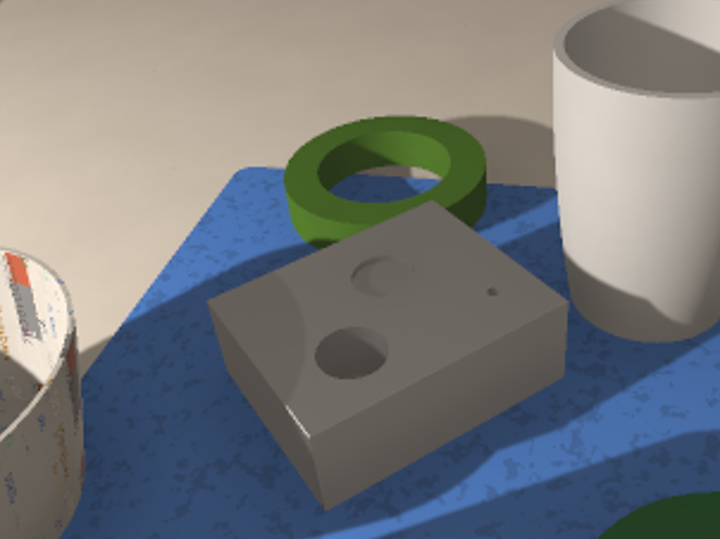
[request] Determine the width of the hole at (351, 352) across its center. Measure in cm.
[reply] 3.0 cm
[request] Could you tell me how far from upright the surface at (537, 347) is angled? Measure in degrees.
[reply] 0°
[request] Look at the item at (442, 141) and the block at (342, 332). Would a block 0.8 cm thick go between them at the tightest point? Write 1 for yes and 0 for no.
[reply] 1
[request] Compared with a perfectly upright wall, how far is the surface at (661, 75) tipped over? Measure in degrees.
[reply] 3°
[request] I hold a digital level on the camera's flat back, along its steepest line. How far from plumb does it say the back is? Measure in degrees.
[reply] 38°
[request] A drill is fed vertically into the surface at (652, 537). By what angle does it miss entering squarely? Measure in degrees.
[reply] 0°
